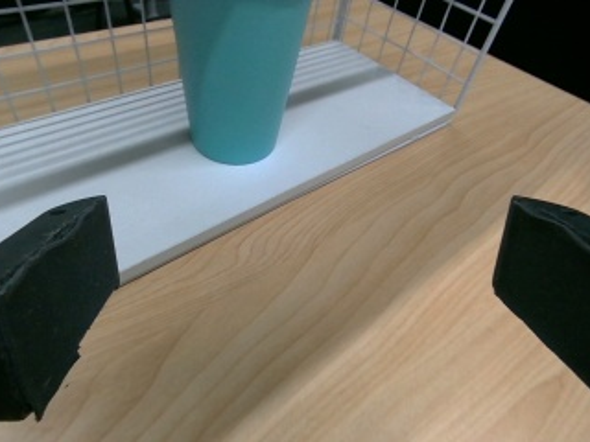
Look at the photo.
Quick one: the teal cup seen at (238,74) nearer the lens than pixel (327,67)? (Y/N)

Y

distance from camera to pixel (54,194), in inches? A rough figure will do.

approximately 9 in

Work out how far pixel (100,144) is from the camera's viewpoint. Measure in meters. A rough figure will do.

approximately 0.26 m

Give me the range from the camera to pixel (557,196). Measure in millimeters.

approximately 320 mm

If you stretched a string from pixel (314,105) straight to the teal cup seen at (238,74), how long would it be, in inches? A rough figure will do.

approximately 5 in

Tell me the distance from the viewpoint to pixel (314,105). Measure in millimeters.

approximately 327 mm

